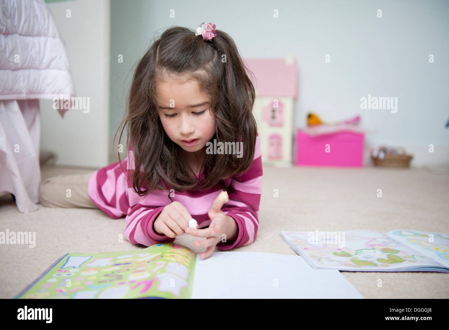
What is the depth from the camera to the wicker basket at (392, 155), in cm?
235.2
